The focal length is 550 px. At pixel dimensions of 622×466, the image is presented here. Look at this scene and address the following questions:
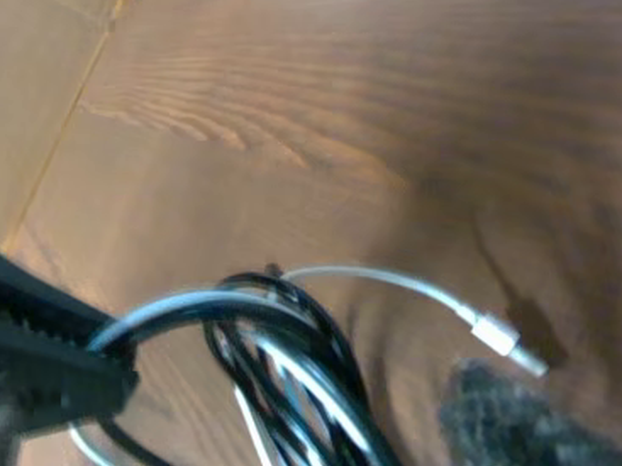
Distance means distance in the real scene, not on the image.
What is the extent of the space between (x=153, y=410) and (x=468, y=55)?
0.289m

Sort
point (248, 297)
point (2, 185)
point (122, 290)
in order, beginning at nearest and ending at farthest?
point (248, 297) < point (122, 290) < point (2, 185)

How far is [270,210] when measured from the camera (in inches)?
13.74

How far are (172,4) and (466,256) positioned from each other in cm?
52.2

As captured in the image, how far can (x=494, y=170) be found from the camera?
0.250 metres

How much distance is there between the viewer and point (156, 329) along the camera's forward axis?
0.128 meters

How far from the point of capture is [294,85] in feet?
1.248

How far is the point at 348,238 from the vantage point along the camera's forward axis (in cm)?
29.5

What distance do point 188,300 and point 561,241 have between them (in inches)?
5.93

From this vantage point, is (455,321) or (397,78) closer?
(455,321)

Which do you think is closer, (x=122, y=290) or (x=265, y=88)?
(x=265, y=88)

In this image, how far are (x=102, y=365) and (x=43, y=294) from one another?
0.076 ft

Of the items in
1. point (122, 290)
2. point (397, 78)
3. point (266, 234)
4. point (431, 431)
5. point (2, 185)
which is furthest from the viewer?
point (2, 185)

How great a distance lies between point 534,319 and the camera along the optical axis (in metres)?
0.216

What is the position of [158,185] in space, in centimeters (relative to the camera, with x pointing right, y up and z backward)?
(-13.7, 4.3, -47.8)

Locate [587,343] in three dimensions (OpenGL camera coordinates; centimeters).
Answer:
(9.1, -3.7, -20.2)

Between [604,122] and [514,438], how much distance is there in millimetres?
183

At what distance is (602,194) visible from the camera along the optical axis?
0.216 metres

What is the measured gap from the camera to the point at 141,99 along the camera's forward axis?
0.587 m

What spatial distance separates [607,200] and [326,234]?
0.441 feet

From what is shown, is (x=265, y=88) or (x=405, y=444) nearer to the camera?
(x=405, y=444)

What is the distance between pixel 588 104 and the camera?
0.231 meters

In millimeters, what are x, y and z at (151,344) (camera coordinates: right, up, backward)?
(-118, -83, -394)
